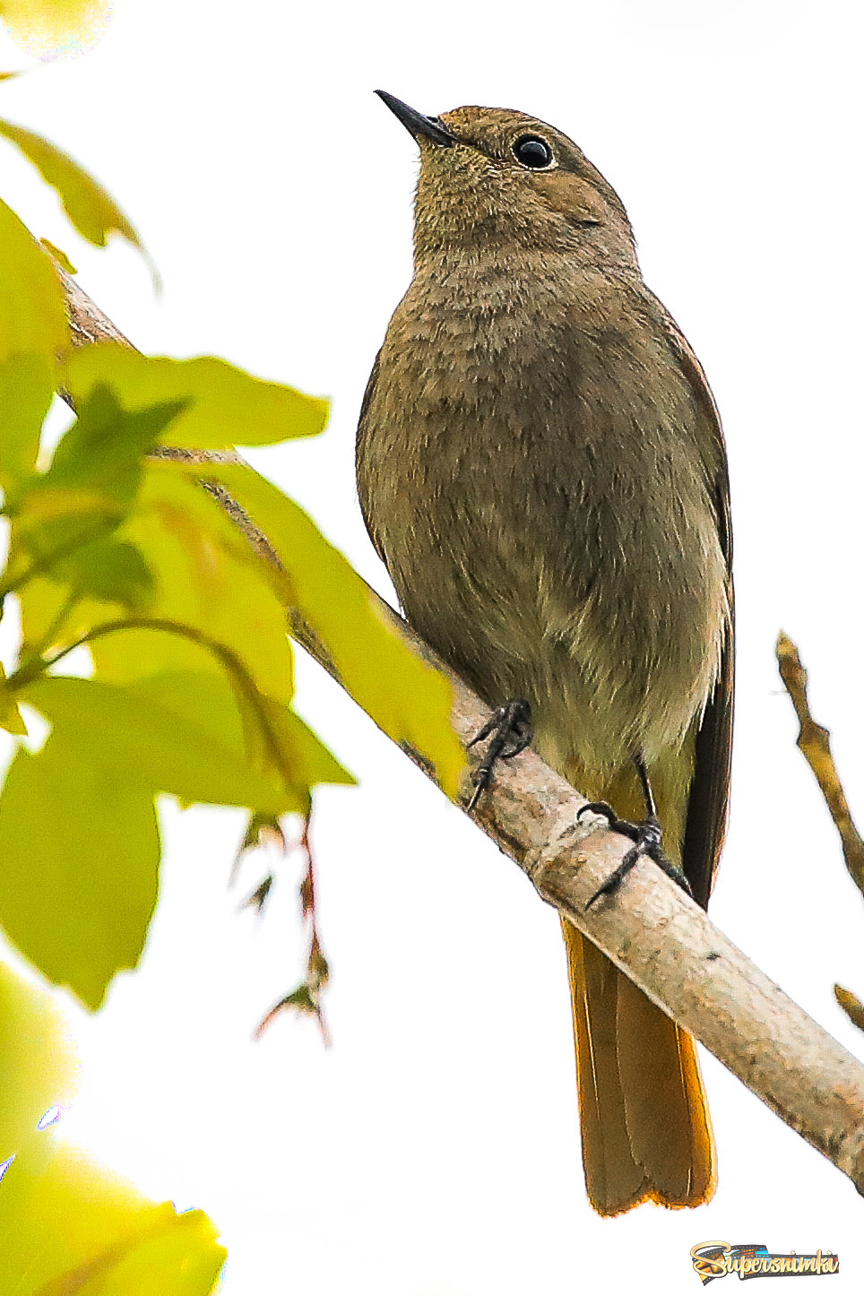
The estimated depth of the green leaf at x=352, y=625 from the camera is 9.8 in.
